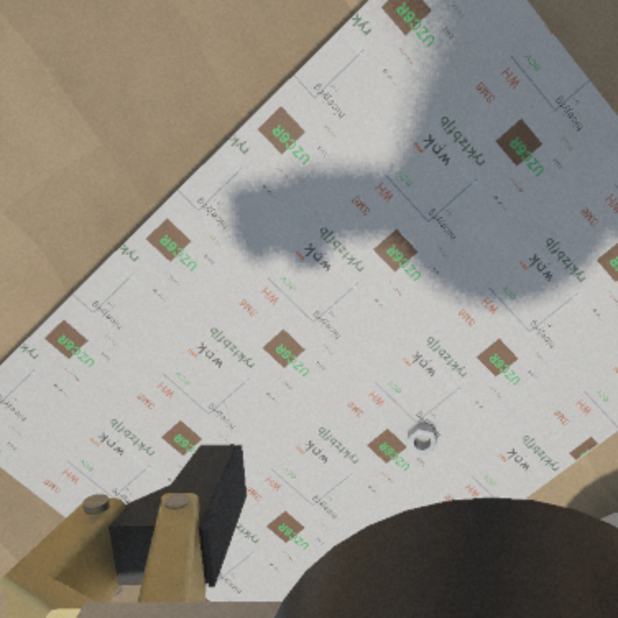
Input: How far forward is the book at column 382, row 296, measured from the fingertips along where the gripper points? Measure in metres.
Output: 0.099 metres
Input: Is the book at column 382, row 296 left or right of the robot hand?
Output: left
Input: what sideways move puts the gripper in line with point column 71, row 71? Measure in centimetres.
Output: left: 12.0 centimetres
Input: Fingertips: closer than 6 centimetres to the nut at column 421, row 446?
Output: no
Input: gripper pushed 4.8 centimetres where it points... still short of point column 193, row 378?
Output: yes
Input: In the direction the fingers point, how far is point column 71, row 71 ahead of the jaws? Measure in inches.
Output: 4.5 inches
